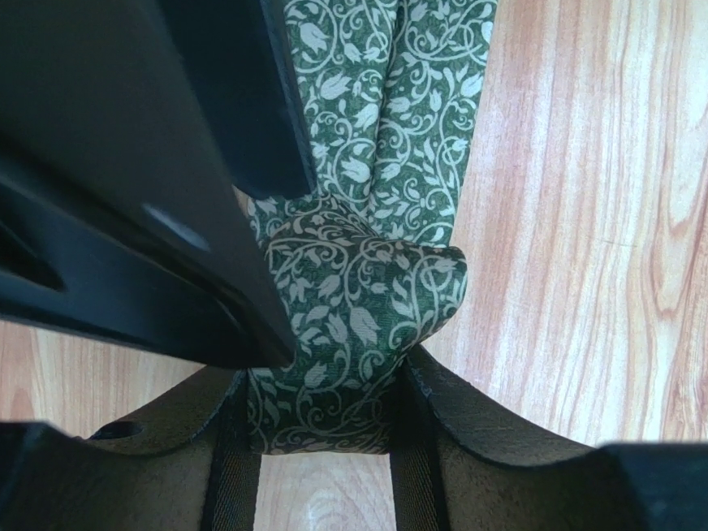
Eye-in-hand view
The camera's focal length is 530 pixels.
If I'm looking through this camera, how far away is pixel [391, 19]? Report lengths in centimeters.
13.5 cm
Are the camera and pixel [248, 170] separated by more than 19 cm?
No
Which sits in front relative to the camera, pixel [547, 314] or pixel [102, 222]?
Pixel [102, 222]
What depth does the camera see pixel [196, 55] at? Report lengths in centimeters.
8.0 cm
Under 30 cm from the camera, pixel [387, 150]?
Yes
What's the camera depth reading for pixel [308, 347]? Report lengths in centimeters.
11.1 cm
